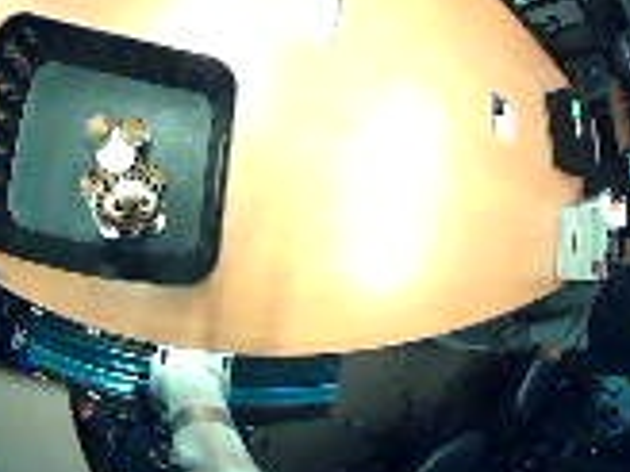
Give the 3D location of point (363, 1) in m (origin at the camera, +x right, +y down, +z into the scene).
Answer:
(0.111, -0.566, 0.536)

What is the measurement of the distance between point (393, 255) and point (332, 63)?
0.446 metres

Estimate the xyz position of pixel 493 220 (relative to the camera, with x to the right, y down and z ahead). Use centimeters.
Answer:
(55.1, -1.0, 82.0)

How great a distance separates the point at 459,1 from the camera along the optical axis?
70.1 cm

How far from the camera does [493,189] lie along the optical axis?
2.657 feet

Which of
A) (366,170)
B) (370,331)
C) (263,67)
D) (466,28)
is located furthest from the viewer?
(466,28)

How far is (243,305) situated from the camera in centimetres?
51.9

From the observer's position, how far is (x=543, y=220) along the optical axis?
100.4 cm

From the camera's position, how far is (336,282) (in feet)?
1.934

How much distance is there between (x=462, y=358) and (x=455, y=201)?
5.627ft

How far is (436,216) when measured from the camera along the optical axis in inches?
27.47

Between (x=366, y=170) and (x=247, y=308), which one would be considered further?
(x=366, y=170)

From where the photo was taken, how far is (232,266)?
0.502 meters

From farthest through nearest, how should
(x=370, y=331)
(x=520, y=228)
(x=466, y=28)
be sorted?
1. (x=520, y=228)
2. (x=466, y=28)
3. (x=370, y=331)

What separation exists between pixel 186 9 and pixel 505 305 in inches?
47.47

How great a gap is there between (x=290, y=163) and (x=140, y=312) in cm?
36.4

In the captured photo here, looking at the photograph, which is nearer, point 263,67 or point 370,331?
point 263,67

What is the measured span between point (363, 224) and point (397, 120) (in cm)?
25.8

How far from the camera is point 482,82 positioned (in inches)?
30.14

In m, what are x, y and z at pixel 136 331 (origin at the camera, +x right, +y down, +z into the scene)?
(-0.285, 0.179, 0.449)

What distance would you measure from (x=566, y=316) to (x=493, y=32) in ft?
4.720

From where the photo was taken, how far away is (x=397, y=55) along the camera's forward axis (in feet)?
1.964

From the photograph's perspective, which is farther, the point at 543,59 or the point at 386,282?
the point at 543,59
